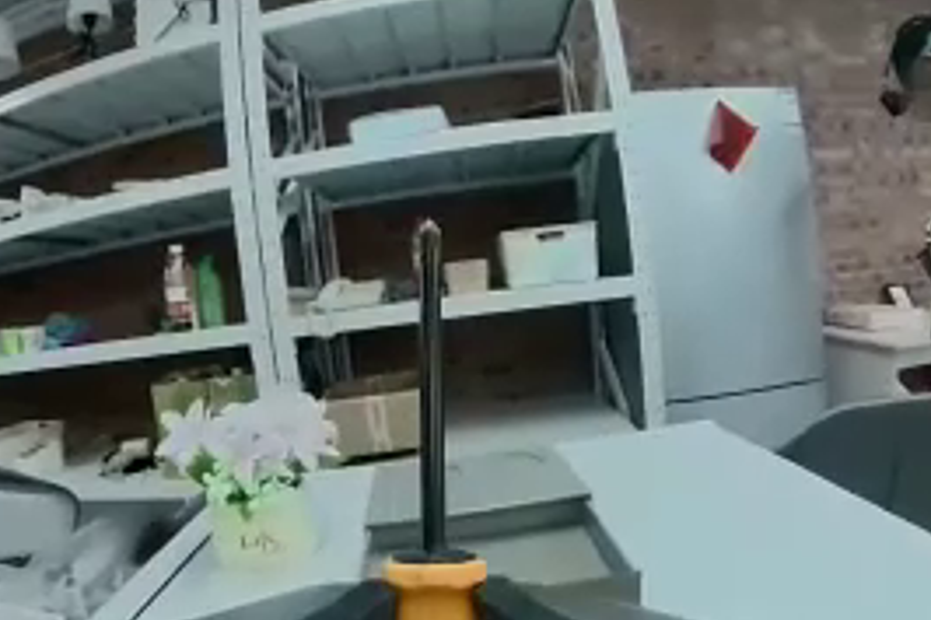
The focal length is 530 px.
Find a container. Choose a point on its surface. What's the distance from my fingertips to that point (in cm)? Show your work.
Where the fingertips would meet: at (399, 575), depth ≈ 10.7 cm
Container: at (537, 253), depth ≈ 129.8 cm
Forward = object depth − fingertip depth = 129.8 − 10.7 = 119.1 cm
Right of the fingertips ≈ 26.7 cm
Down from the fingertips ≈ -23.4 cm
Distance = √(forward² + right² + down²) = √(119.1² + 26.7² + (-23.4)²) = 124.3 cm
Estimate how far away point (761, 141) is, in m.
1.263
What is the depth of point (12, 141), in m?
1.637
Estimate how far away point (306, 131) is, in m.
1.863
